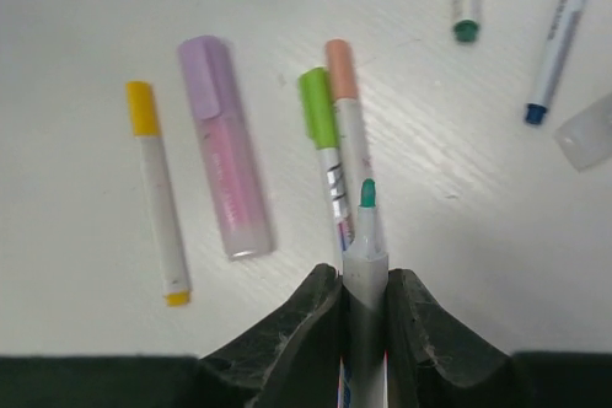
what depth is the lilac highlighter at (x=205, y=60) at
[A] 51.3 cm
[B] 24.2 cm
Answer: [B] 24.2 cm
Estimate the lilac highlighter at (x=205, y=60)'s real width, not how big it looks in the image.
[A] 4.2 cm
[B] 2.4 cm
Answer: [B] 2.4 cm
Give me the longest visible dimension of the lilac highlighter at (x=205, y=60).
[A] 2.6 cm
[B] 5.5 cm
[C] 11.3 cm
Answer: [C] 11.3 cm
